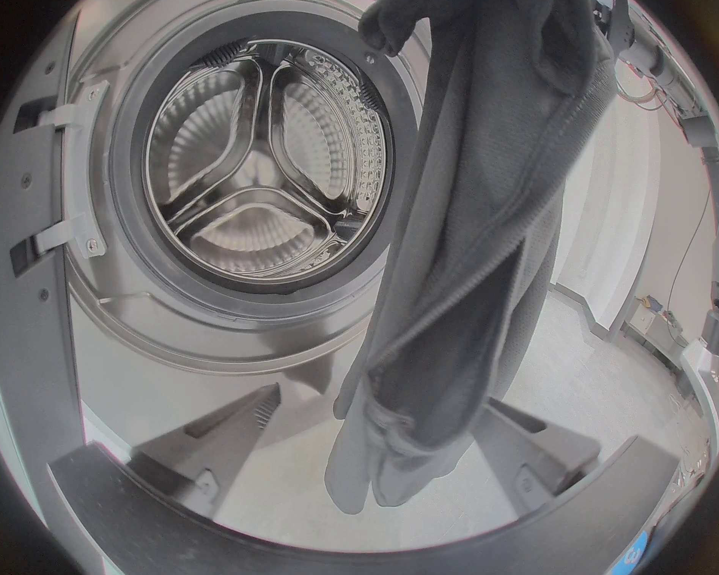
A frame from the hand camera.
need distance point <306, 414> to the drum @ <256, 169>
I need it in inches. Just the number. 18.8
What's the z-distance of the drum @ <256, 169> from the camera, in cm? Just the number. 33.1
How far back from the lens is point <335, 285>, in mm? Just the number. 252
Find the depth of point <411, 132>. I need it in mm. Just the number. 197
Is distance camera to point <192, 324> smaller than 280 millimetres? yep
